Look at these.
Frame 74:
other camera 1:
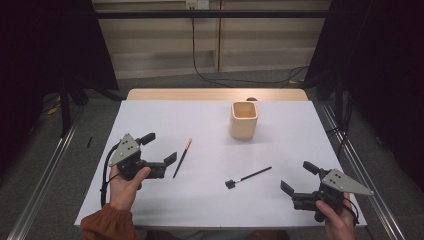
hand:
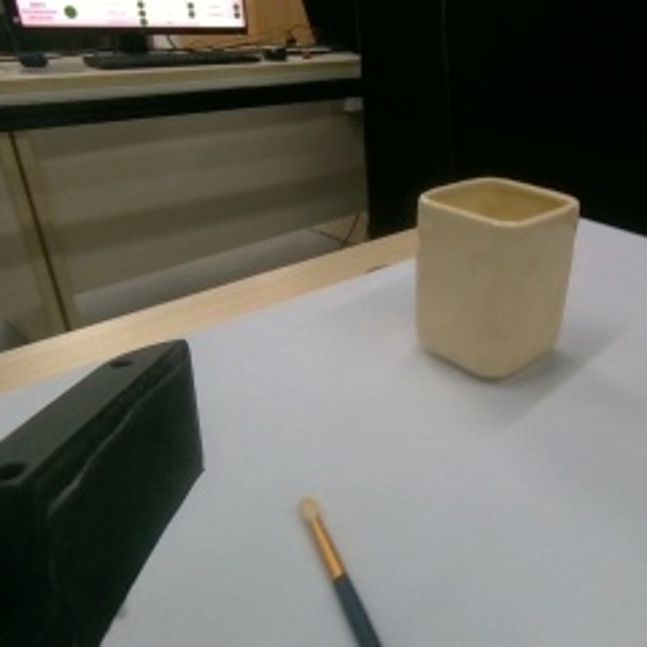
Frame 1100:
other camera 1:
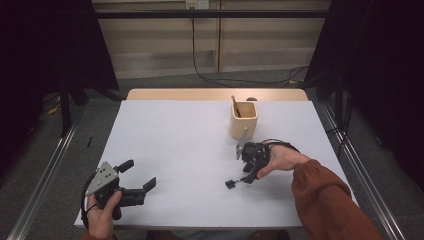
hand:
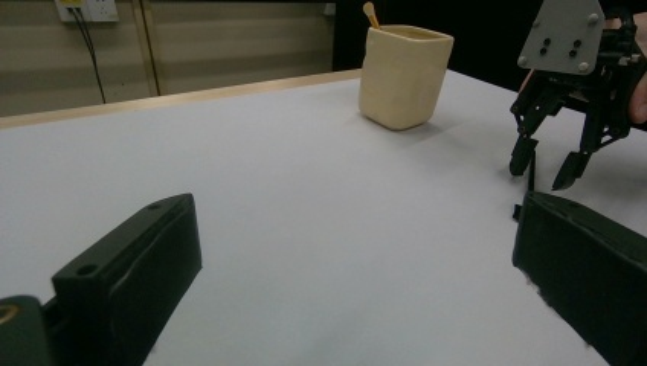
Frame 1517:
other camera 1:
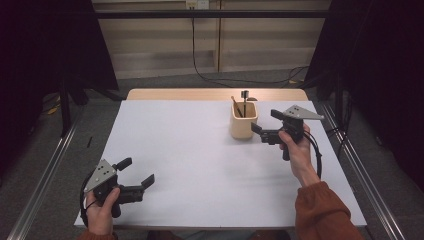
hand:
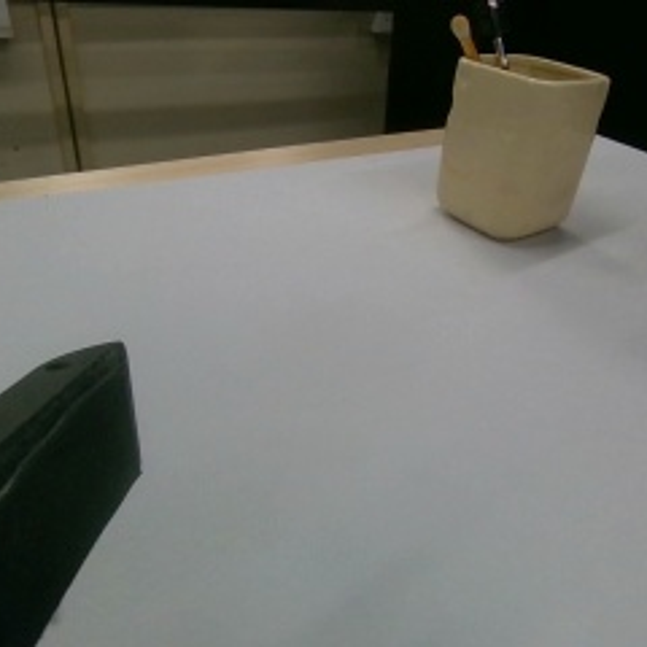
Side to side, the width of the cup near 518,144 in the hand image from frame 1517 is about 9.8 centimetres.
